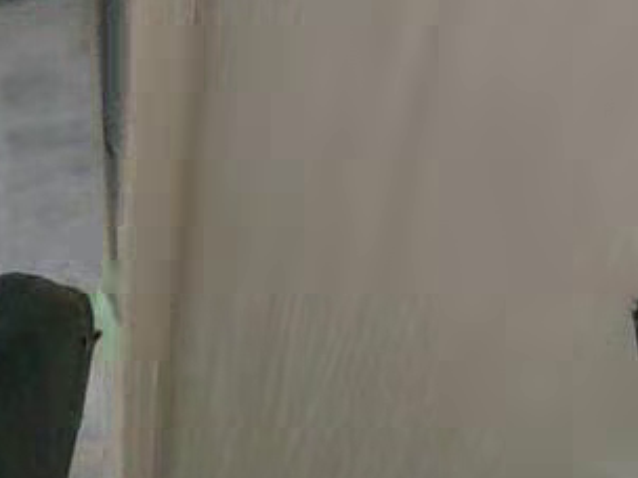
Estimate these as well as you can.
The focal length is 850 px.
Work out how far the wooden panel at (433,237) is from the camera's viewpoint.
28.1 cm
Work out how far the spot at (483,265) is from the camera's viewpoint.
29.6 cm
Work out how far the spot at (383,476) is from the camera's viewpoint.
37.7 cm
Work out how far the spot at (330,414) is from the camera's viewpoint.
33.7 cm
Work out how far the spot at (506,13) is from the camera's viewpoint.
22.9 cm
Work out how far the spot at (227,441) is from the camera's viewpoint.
33.4 cm
